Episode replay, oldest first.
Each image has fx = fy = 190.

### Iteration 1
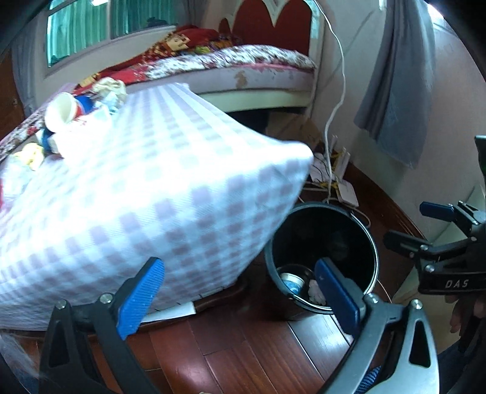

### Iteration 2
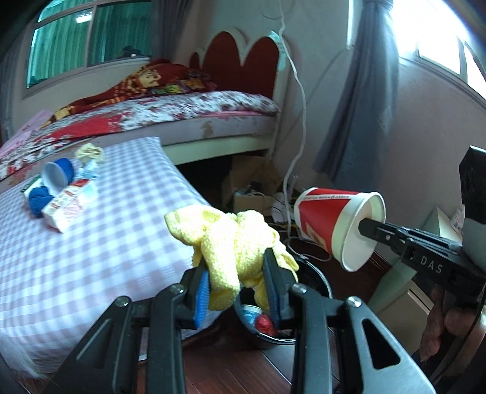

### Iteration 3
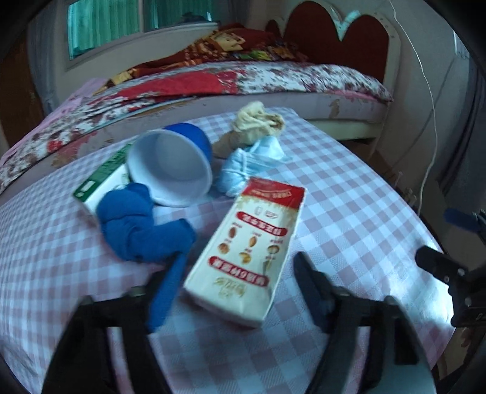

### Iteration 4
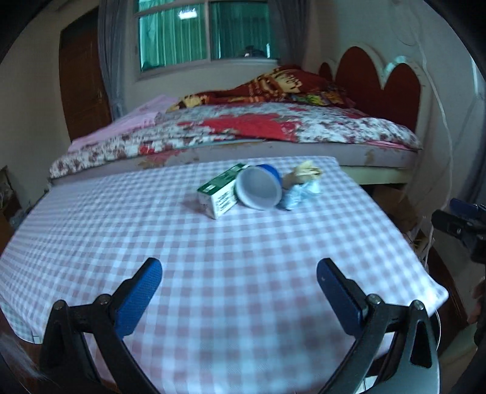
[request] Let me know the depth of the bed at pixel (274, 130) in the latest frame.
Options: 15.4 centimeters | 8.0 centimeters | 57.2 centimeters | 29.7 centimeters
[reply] 57.2 centimeters

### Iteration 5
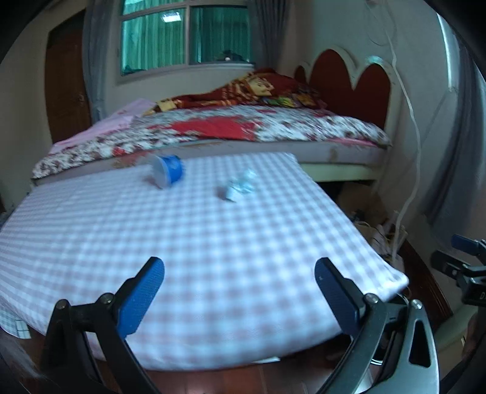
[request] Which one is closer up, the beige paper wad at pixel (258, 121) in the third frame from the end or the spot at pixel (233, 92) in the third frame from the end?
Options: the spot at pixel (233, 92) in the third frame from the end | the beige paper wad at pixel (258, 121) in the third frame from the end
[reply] the beige paper wad at pixel (258, 121) in the third frame from the end
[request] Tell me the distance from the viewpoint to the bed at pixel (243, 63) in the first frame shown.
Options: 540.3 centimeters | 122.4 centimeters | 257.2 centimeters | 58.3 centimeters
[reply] 58.3 centimeters
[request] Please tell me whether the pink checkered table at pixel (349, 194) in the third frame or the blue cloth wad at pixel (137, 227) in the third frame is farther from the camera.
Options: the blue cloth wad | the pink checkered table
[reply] the pink checkered table
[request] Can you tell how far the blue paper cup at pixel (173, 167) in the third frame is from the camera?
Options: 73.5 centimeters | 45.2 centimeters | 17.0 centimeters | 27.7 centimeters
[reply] 17.0 centimeters
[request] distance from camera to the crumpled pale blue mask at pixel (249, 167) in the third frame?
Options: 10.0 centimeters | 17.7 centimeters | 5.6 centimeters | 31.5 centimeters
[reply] 17.7 centimeters
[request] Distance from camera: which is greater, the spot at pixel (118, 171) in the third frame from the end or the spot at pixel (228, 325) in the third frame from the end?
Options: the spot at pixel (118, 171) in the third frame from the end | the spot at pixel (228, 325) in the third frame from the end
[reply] the spot at pixel (118, 171) in the third frame from the end
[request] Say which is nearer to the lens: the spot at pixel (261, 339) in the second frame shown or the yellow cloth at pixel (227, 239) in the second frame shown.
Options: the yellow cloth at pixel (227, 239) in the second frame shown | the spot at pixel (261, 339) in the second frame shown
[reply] the yellow cloth at pixel (227, 239) in the second frame shown
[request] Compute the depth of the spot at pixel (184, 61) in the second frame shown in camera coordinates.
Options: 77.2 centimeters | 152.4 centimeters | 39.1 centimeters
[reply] 152.4 centimeters
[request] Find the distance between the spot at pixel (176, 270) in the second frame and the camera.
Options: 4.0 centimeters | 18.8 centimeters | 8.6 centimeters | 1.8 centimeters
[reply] 18.8 centimeters
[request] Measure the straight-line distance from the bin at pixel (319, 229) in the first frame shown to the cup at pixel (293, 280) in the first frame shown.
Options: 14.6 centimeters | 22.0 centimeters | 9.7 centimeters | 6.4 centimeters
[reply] 14.6 centimeters
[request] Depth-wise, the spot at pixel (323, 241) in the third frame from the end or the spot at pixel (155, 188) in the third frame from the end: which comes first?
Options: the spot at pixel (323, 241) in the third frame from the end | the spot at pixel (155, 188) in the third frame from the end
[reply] the spot at pixel (323, 241) in the third frame from the end
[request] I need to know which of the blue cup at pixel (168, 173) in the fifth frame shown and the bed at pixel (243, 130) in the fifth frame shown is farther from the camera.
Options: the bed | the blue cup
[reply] the bed
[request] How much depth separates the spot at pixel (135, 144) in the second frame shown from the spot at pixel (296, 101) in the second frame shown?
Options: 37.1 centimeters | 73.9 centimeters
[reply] 37.1 centimeters
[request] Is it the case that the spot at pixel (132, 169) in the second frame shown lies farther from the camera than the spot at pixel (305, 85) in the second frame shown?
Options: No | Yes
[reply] No
